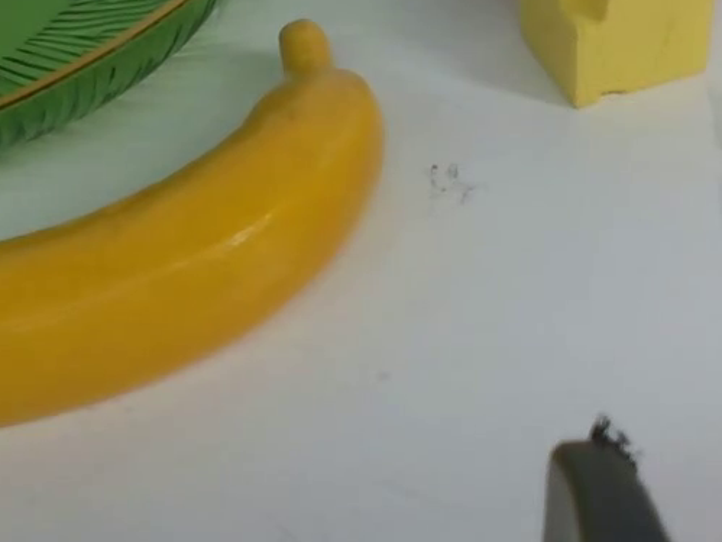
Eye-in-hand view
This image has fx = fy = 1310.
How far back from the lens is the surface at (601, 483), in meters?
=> 0.104 m.
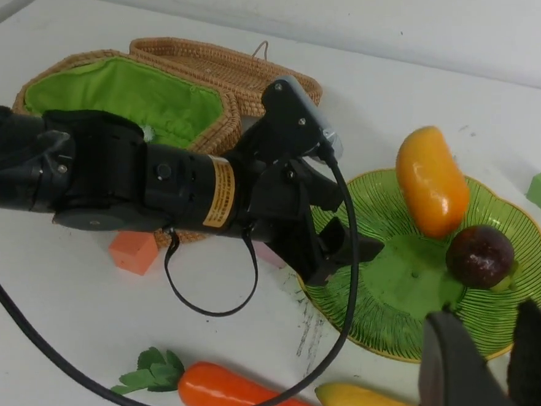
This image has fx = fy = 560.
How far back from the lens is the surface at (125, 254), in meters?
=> 0.593 m.
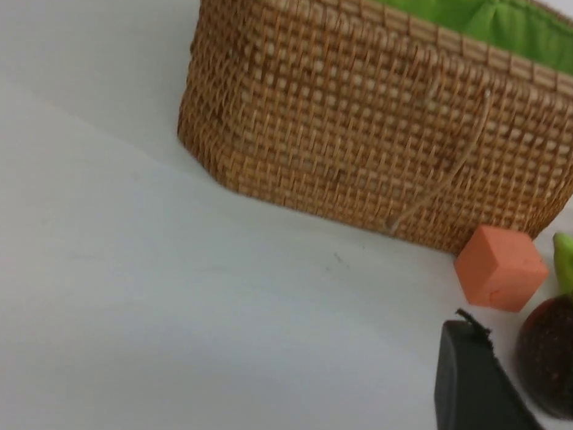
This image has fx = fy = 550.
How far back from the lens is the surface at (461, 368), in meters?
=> 0.094 m.
